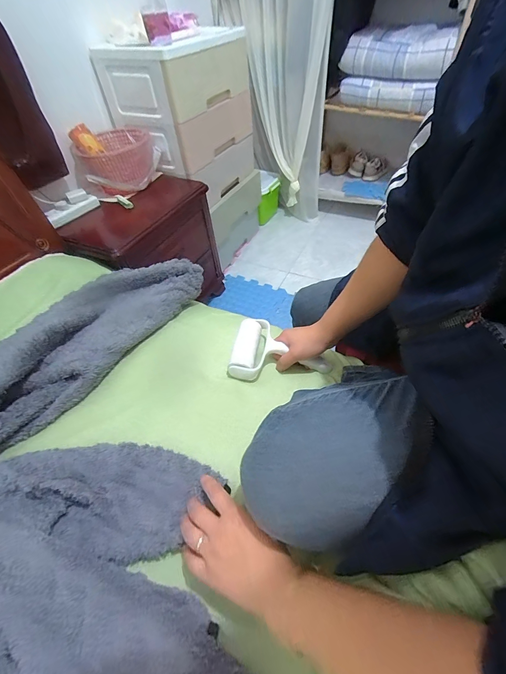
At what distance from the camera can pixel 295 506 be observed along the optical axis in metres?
0.285

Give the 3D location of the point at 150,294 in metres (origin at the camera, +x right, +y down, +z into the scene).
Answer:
(-0.200, -0.084, 0.621)

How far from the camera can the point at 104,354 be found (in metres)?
0.536

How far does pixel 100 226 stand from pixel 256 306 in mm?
628

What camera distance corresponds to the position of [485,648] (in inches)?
7.65

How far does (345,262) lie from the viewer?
144.8 cm

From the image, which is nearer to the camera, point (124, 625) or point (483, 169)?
point (483, 169)

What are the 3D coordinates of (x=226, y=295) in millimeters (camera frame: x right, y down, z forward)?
(-112, -177, 1347)

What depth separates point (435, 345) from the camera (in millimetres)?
231

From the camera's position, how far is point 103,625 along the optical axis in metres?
0.293

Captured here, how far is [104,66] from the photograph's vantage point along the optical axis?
0.889 meters

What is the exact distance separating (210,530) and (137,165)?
1.023m

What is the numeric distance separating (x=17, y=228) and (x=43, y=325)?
1.289 ft

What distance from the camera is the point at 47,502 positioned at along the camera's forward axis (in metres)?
0.398

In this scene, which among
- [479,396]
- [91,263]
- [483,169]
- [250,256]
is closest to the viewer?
[483,169]

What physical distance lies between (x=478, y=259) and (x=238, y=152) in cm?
127.4

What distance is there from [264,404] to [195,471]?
0.470ft

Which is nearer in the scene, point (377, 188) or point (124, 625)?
point (124, 625)

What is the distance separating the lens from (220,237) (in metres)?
1.338

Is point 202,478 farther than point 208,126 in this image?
No

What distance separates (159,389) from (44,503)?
0.659 ft

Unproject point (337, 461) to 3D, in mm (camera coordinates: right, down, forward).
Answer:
(80, 116, 293)

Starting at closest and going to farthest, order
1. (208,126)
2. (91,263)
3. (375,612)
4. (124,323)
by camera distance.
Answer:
(375,612)
(124,323)
(91,263)
(208,126)
